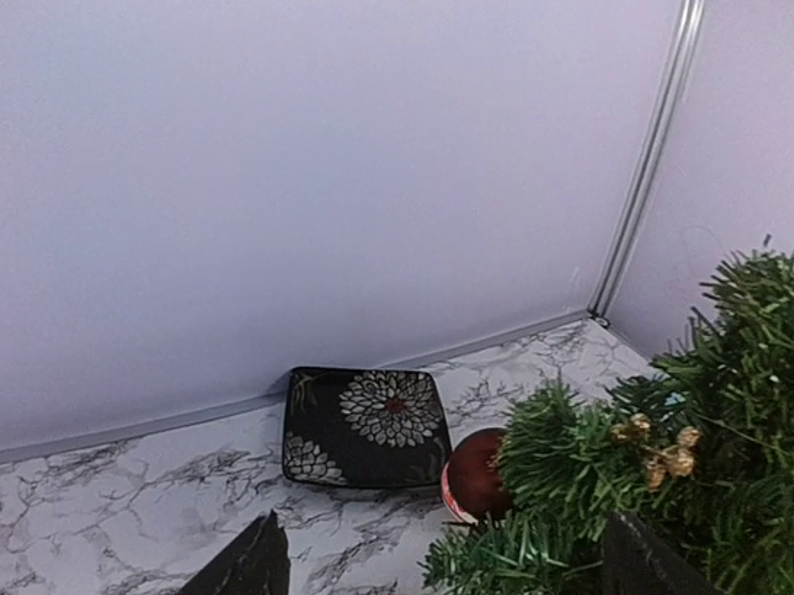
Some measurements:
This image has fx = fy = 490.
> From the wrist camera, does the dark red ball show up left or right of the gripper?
right
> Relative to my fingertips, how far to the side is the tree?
11.3 centimeters to the right
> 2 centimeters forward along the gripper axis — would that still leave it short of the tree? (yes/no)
yes
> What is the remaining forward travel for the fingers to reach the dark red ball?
9.5 centimeters
